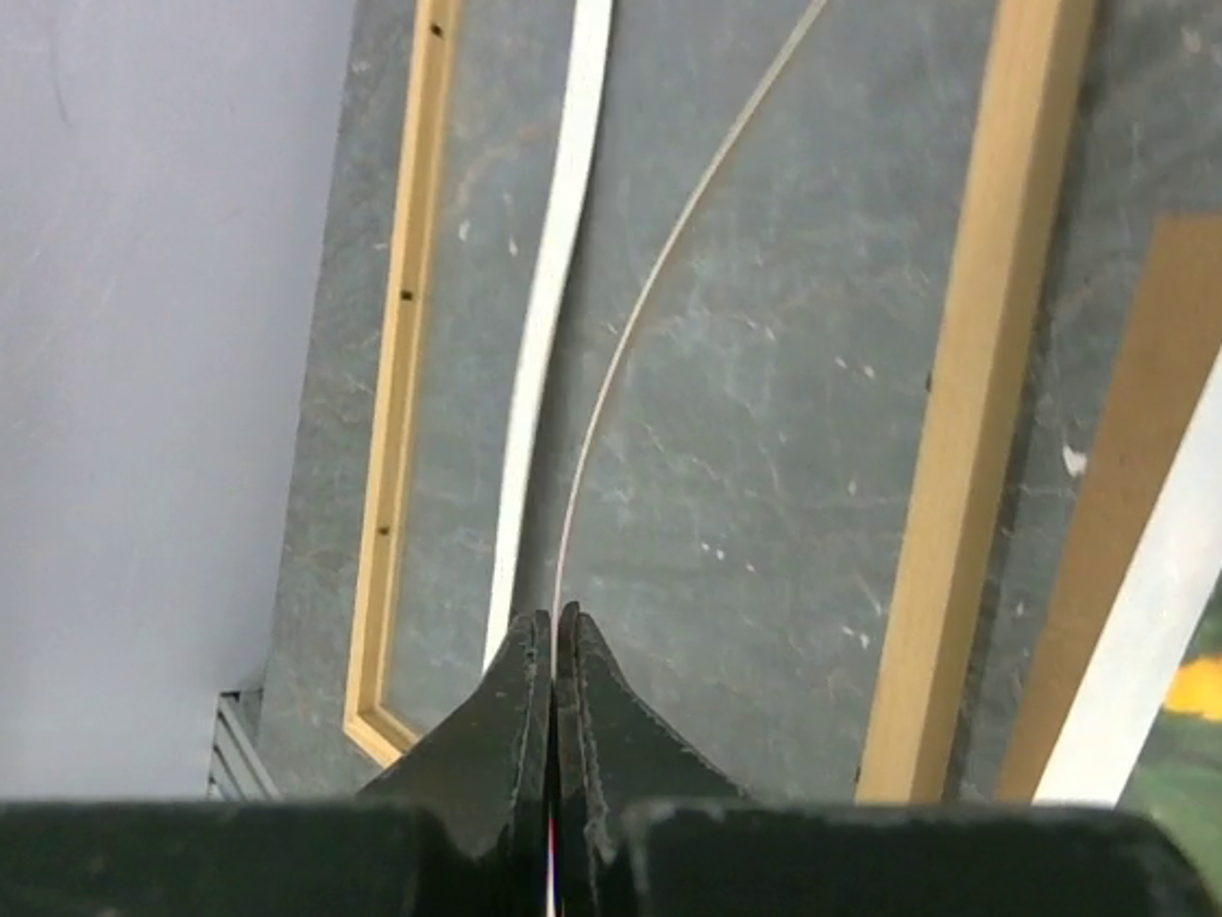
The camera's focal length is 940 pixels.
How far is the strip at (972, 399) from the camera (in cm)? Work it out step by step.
Actual size ≈ 2.0 cm
Opposite edges: (932, 392), (1015, 408)
Apparent size = √((1015 − 932)² + (408 − 392)²) = 85 px
Distance = focal length × actual size ÷ apparent size = 940 × 2.0 ÷ 85 = 22.1 cm
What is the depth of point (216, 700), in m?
0.745
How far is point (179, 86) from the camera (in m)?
0.591
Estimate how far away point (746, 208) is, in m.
0.302
